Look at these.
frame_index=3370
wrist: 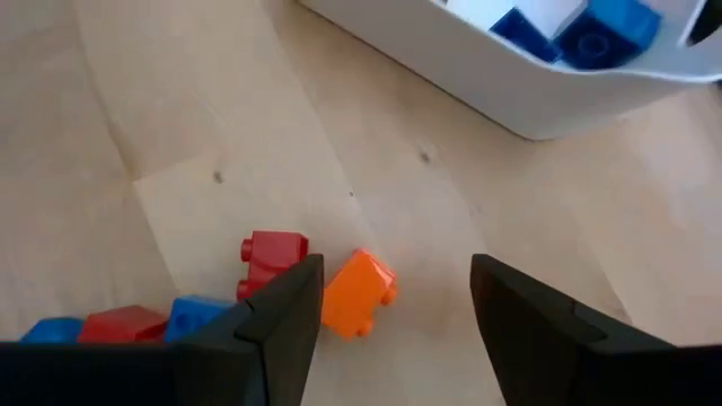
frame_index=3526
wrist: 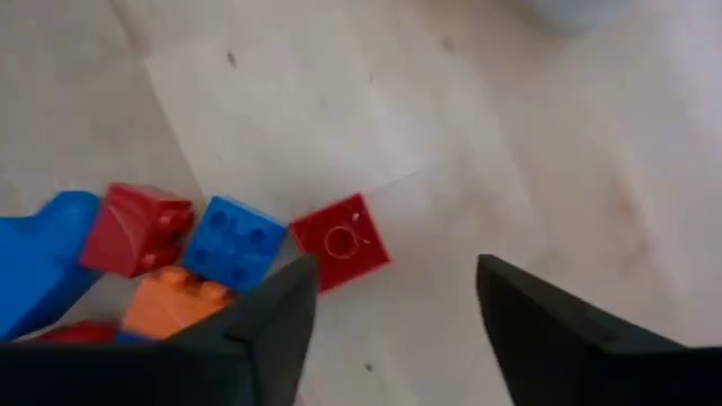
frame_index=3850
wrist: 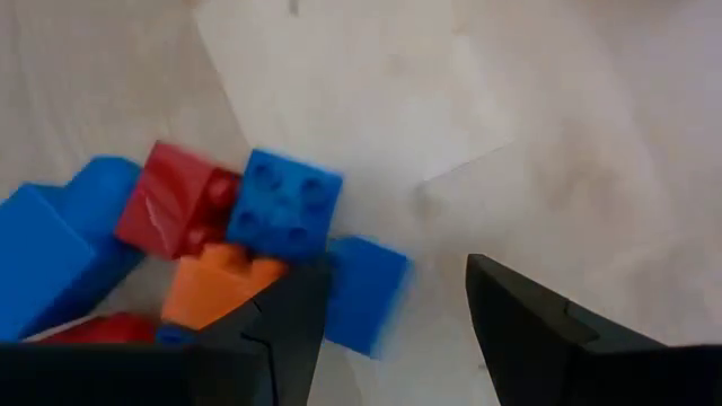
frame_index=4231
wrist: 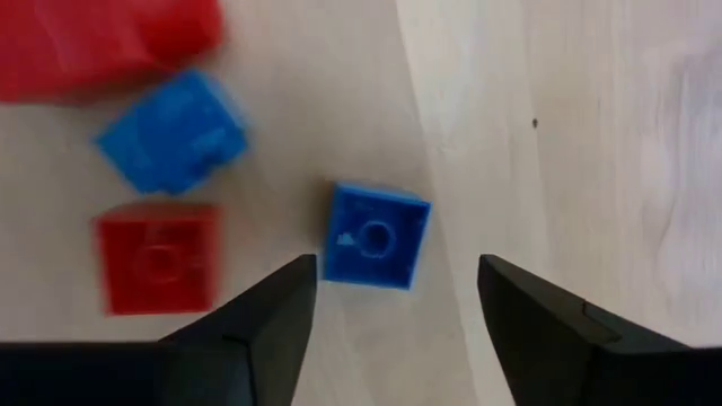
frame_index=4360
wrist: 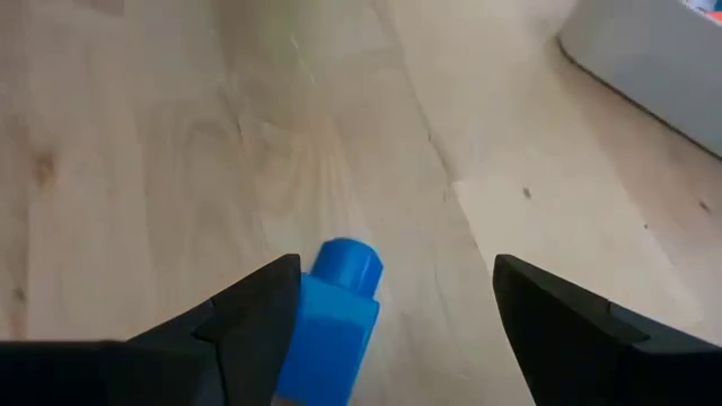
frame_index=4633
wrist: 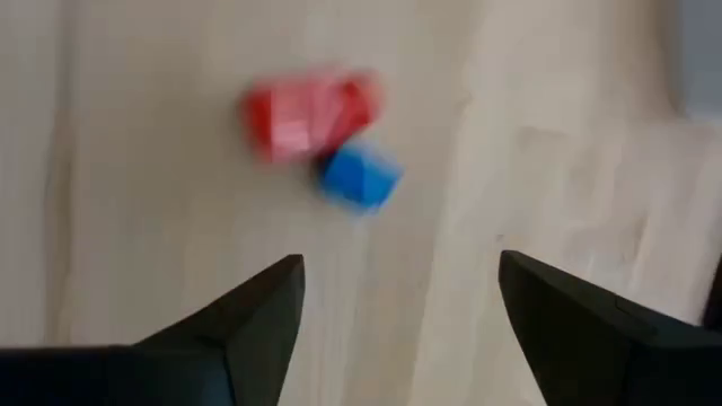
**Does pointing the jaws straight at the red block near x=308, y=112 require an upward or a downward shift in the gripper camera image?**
Up.

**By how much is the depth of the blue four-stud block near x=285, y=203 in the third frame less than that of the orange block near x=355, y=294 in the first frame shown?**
0.9 inches.

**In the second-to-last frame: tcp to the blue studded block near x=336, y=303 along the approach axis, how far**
0.3 inches.

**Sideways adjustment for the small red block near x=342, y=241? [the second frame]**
Left by 0.8 inches.

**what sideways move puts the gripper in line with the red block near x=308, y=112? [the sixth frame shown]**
Left by 1.3 inches.

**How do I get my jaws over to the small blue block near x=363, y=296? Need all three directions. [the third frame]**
Left by 0.4 inches / down by 0.4 inches / back by 0.1 inches.

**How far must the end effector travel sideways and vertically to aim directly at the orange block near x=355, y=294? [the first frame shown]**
Left by 0.5 inches / down by 1.1 inches.

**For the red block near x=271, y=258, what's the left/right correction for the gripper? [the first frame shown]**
Left by 1.8 inches.

